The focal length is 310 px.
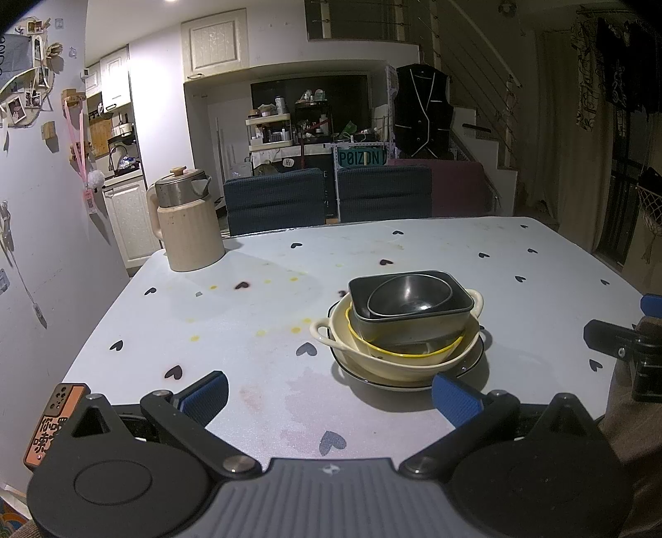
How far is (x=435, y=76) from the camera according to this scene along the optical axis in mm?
1683

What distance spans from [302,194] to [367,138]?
52.02 inches

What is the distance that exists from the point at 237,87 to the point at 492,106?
81.28 inches

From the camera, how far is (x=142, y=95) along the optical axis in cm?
155.1

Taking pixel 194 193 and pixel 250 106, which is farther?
pixel 250 106

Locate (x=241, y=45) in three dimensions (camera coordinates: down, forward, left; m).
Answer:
(-1.734, 1.480, 0.594)

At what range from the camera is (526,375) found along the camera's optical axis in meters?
0.344

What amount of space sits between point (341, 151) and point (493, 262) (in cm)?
180.1

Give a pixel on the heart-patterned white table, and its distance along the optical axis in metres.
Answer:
[516, 256], 0.636 metres

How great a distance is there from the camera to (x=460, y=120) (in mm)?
1905

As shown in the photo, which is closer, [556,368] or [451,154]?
[556,368]

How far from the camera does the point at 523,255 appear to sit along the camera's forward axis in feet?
2.094

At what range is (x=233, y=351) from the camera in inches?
16.75

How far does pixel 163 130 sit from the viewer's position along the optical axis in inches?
68.72

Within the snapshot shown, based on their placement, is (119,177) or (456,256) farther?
(119,177)

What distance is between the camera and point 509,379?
342 millimetres

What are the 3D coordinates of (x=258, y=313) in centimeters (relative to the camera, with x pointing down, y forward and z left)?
(1.7, 50.5, 11.9)

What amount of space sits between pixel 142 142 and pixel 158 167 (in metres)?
0.250
